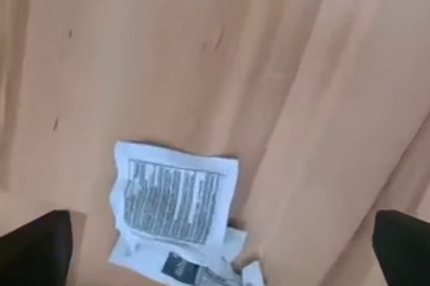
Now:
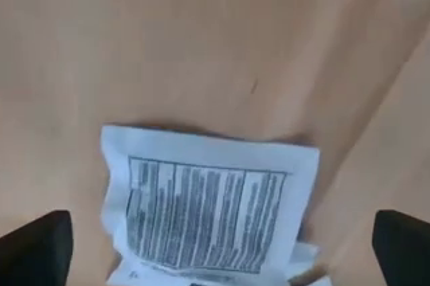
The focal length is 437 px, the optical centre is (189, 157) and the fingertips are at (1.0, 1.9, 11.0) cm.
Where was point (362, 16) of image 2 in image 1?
[253, 86]
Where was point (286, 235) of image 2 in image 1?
[221, 216]
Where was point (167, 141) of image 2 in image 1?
[150, 152]
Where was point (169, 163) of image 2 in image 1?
[151, 163]
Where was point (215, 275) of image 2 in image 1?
[176, 242]
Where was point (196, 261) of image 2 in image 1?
[164, 230]
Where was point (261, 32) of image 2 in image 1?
[201, 92]
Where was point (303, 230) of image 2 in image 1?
[234, 217]
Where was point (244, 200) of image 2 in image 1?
[195, 190]
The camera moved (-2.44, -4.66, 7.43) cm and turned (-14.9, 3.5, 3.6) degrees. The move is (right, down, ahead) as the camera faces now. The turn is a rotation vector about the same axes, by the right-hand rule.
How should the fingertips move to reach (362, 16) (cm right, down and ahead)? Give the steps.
Same point in image 1: (253, 86)
Lens distortion: small
Corrected for the turn = (253, 86) rotated by (14.9, -3.5, -3.6) degrees = (221, -41)
Disparity in x = 221 - 362 = -141 px
Pixels from centre = 221 - 189 = 32 px
Depth = (focal length * move right - pixels from centre * move ahead) / disparity = (437 * (-2.44) - 32 * 7.43) / (-141) = (-1066.28 - 237.76) / (-141) = -1304.04 / (-141) = 9.2 cm
Right of the camera = (x - centre x) * depth / focal length = (362 - 189) * 9.2 / 437 = 3.6 cm
Down from the camera = (y - centre y) * depth / focal length = (16 - 157) * 9.2 / 437 = -3.0 cm
From the fingertips = (right, down, depth) - fingertips = (3.6, -3.0, 9.2) - (1.0, 1.9, 11.0) = (2.6, -4.9, -1.8) cm
Between the fingers? no
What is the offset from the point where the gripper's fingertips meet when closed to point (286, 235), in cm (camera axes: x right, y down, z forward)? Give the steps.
Same point in image 1: (221, 216)
Lens distortion: small
Corrected for the turn = (221, 216) rotated by (14.9, -3.5, -3.6) degrees = (194, 100)
Disparity in y = 100 - 235 = -135 px
Pixels from centre = 100 - 157 = -57 px
Depth = (focal length * move down - pixels from centre * move ahead) / disparity = (437 * (-4.66) - (-57) * 7.43) / (-135) = (-2036.42 - (-423.51)) / (-135) = -1612.91 / (-135) = 11.9 cm
Right of the camera = (x - centre x) * depth / focal length = (286 - 189) * 11.9 / 437 = 2.6 cm
Down from the camera = (y - centre y) * depth / focal length = (235 - 157) * 11.9 / 437 = 2.1 cm
From the fingertips = (right, down, depth) - fingertips = (2.6, 2.1, 11.9) - (1.0, 1.9, 11.0) = (1.6, 0.2, 0.9) cm
Between the fingers? maybe
